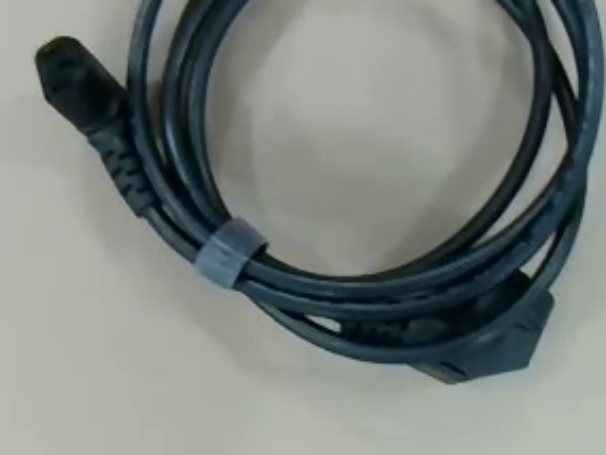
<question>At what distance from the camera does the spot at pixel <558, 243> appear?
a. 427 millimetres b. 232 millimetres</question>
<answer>b. 232 millimetres</answer>
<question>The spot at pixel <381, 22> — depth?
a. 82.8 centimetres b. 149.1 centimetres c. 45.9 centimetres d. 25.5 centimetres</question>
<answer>d. 25.5 centimetres</answer>
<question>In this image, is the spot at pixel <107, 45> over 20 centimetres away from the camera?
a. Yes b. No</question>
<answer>a. Yes</answer>
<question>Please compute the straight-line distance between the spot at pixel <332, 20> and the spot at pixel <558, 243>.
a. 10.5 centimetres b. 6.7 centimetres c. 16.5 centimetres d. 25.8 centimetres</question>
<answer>a. 10.5 centimetres</answer>
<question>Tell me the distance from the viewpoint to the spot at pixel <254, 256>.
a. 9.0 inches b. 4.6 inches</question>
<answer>a. 9.0 inches</answer>
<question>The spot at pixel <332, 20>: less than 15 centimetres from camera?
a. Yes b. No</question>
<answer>b. No</answer>
